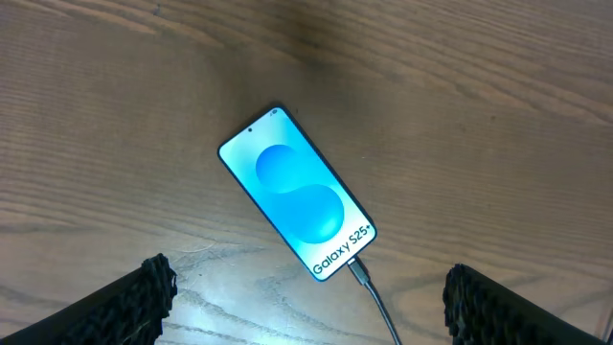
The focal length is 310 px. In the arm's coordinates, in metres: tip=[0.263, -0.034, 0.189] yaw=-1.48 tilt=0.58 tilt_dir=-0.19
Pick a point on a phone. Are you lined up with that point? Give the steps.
Phone: at (273, 159)
Spot straight below the gripper: (270, 228)
Offset right in the picture ≈ 0.001 m
Offset up in the picture ≈ 0.063 m
Picture right, in the arm's axes = (cos(yaw), sin(yaw)) = (cos(-1.48), sin(-1.48)) = (0.091, -0.996)
Picture up, in the arm's axes = (-sin(yaw), cos(yaw)) = (0.996, 0.091)
Move = offset right * picture right + offset up * picture up = 0.001 * (0.091, -0.996) + 0.063 * (0.996, 0.091) = (0.063, 0.005) m
Target = tip + move = (0.263, -0.034) + (0.063, 0.005) = (0.326, -0.029) m
Length of the move = sqrt(0.063^2 + 0.005^2) = 0.063 m
Lined up (within 0.02 m)? 0.063 >= 0.02, so no
